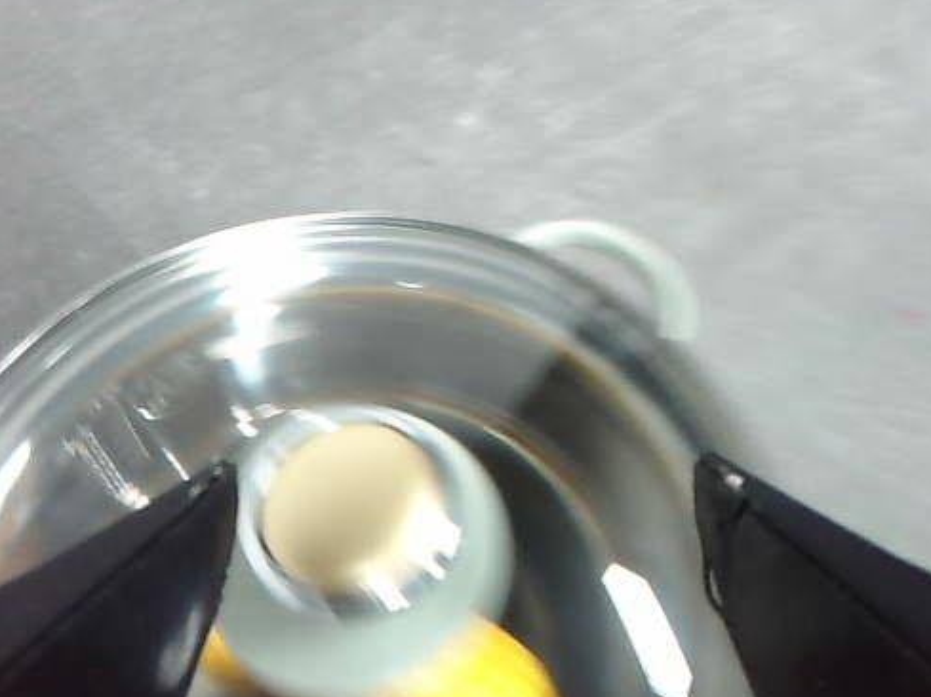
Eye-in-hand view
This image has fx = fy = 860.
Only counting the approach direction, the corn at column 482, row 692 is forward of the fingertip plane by 10 cm.
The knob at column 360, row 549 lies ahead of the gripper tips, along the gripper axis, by 4 cm.
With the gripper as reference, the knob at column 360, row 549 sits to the left.
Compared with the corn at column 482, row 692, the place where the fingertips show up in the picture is higher.
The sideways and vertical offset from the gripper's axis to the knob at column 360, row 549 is 2 cm left and 4 cm down.
